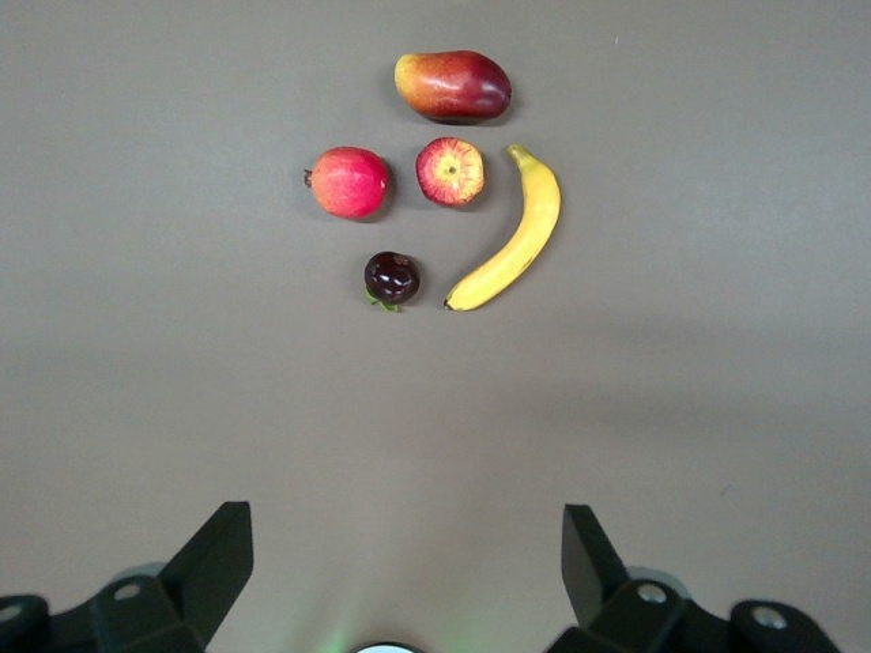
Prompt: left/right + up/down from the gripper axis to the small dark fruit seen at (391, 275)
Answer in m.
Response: The in-plane displacement from the gripper axis to the small dark fruit seen at (391, 275) amounts to 0.042 m to the left and 0.087 m up.

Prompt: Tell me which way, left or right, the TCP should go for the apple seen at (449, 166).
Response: In the photo, the apple seen at (449, 166) is found to the right of the gripper.

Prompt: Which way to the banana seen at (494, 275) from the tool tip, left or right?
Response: From the hand's current position, the banana seen at (494, 275) is to the right.

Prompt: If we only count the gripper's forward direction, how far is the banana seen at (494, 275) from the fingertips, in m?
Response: The approach-axis offset between the TCP and the banana seen at (494, 275) is 0.414 m.

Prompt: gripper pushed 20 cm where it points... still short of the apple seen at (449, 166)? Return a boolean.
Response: True

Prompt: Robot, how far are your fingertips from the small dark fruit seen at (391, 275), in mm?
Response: Measured at the fingertips, my distance to the small dark fruit seen at (391, 275) is 418 mm.

